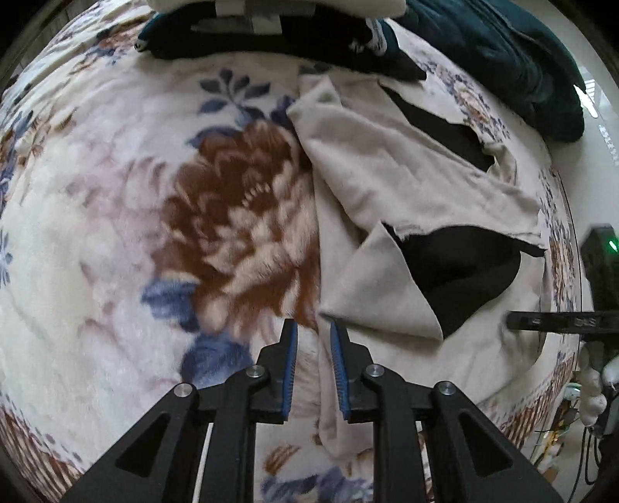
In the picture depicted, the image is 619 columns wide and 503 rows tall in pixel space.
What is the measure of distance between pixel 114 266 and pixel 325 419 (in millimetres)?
166

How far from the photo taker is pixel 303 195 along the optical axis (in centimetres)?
15.3

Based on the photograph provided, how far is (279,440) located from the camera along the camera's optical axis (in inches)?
4.66

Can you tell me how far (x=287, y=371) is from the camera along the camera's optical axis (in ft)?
0.259

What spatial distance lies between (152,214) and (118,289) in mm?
52

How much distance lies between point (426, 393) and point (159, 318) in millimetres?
138

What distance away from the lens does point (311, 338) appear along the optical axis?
0.137 metres

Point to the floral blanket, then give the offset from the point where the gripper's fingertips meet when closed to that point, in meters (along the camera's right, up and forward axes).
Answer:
(115, 216), offset (-0.131, 0.063, -0.016)

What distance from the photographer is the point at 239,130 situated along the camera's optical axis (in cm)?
15.0

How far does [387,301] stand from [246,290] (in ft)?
0.268

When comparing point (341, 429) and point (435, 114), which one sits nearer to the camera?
point (341, 429)

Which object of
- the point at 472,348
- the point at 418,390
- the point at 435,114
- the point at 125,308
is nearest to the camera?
the point at 418,390

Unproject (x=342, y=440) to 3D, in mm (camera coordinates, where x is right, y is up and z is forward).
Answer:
(18, -115, 117)

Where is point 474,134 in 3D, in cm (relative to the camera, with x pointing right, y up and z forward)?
(22.8, 17.6, 24.2)

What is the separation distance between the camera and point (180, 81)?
0.143 m

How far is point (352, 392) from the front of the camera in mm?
70

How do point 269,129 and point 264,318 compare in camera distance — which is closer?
point 264,318

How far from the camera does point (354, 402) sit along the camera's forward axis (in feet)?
0.215
